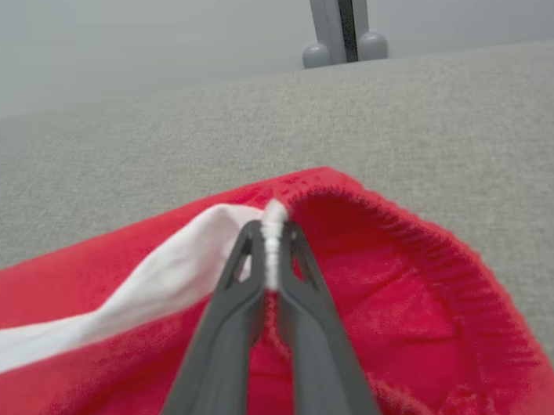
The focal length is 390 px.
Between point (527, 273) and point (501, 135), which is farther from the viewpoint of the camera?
point (501, 135)

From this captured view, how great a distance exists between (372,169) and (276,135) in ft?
0.209

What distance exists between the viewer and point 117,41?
23.48 inches

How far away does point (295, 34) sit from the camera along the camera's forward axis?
1.787 feet

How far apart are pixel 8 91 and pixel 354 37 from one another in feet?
2.089

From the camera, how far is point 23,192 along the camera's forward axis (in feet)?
0.822

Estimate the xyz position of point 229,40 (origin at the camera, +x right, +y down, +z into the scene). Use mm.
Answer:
(-71, -248, 568)

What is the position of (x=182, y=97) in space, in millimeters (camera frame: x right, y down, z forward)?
(-72, -85, 295)

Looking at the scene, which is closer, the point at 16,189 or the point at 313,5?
the point at 16,189

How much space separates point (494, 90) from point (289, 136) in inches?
4.27

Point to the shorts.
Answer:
[10,372]

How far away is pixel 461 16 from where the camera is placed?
19.25 inches

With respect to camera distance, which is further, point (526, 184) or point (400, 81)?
point (400, 81)

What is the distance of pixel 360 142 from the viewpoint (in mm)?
190

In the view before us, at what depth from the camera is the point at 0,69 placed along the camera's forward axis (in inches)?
26.39

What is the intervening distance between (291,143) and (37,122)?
0.868 feet

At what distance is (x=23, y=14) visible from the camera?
58.1 cm

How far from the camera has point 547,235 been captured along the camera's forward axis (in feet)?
0.429
